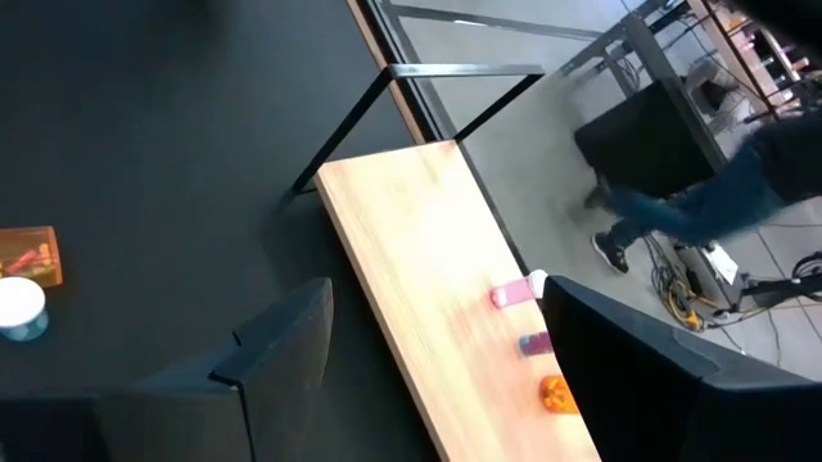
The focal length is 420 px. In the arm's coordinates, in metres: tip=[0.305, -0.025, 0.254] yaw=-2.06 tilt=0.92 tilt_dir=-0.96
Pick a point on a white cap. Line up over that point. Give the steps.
White cap: pixel (21, 293)
Where the gripper would land: (241, 376)
Gap right in the picture ≈ -0.131 m
Gap up in the picture ≈ 0.031 m
Picture right, in the arm's axes = (cos(yaw), sin(yaw)) = (cos(-2.06), sin(-2.06)) = (-0.470, -0.883)
Picture up, in the arm's axes = (-sin(yaw), cos(yaw)) = (0.883, -0.470)
Move = gap right × picture right + gap up × picture up = -0.131 × (-0.470, -0.883) + 0.031 × (0.883, -0.470) = (0.089, 0.101) m
Goal = tip + move = (0.305, -0.025) + (0.089, 0.101) = (0.394, 0.076) m
Distance to move = √(0.089² + 0.101²) = 0.135 m
Lined up to begin with (within 0.02 m)? 0.135 ≥ 0.02, so no
